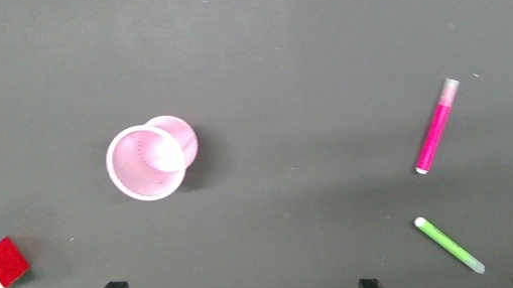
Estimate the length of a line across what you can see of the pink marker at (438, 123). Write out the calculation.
Physical span ≈ 13.3 cm
Opposite edges: (421, 174), (453, 79)
Span in the image = √((453 - 421)² + (174 - 79)²) = 100 px
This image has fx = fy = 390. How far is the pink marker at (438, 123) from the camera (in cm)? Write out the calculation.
Distance = focal length × physical span / span in the image = 390 × 13.3 / 100 = 51.9 cm
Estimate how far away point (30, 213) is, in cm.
57.3
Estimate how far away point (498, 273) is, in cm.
59.1
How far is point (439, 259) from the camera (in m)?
0.586
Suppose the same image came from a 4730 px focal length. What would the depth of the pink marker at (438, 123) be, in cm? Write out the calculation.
Distance = focal length × physical span / span in the image = 4730 × 13.3 / 100 = 629.1 cm
